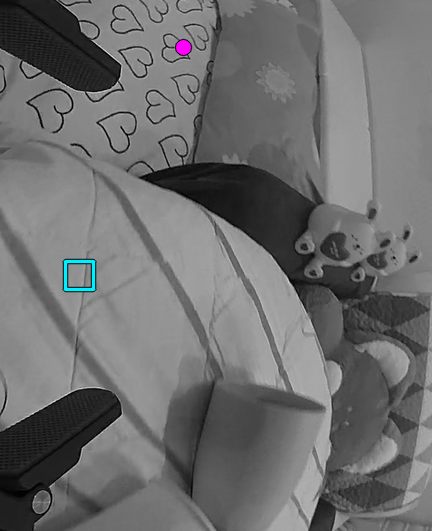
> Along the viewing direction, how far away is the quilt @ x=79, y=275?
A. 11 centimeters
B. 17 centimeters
B.
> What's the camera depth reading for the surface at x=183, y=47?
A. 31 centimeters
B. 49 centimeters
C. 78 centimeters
C.
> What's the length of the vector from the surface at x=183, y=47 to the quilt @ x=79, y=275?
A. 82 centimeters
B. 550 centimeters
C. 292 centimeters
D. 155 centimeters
A.
